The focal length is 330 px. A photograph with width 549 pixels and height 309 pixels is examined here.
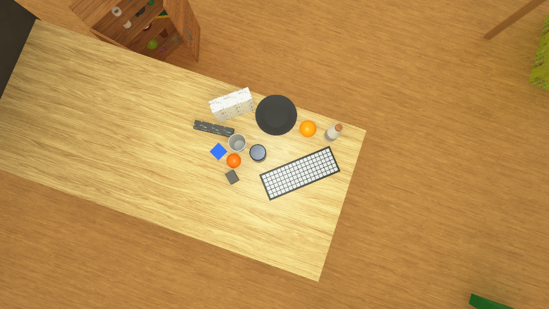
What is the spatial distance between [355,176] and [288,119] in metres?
0.970

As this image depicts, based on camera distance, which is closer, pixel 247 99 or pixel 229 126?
pixel 247 99

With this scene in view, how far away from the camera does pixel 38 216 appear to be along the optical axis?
2.297m

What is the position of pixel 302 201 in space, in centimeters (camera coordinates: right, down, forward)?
(13.3, 21.9, 153.6)

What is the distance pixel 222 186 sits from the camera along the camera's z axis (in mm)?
1542

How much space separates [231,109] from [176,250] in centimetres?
130.3

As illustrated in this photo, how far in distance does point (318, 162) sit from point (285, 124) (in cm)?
23.9

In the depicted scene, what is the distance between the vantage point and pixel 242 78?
94.84 inches

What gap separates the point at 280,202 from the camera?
153.5 centimetres

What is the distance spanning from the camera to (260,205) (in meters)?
1.533

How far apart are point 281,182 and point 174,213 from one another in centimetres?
51.5

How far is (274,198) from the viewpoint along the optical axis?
4.996 feet

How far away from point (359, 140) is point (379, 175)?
0.868m

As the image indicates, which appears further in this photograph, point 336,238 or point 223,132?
point 336,238

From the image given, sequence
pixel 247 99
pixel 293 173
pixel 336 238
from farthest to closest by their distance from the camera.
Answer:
pixel 336 238, pixel 293 173, pixel 247 99

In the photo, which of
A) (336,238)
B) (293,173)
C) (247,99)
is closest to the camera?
(247,99)

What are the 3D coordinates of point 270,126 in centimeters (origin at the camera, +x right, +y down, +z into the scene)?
(-1.9, -13.3, 156.8)

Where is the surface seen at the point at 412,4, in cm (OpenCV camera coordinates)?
(103.4, -112.6, 247.4)

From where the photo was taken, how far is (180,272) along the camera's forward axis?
2.260 meters

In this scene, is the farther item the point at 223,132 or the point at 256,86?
the point at 256,86

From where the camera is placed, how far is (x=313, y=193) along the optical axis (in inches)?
60.62

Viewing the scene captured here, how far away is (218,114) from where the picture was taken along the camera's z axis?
142.7 cm

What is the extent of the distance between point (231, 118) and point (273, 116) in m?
0.199
